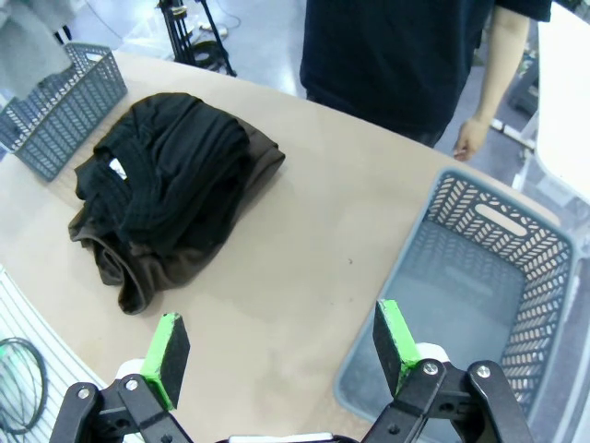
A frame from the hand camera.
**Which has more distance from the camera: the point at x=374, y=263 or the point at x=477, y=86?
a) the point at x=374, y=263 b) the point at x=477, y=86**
b

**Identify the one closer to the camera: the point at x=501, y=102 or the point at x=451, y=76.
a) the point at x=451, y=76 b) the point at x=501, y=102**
a

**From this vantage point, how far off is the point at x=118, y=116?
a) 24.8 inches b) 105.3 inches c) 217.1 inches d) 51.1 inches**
a

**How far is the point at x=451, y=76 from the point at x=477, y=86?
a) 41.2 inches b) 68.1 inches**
b

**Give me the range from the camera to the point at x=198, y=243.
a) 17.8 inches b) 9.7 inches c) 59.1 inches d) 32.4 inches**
a

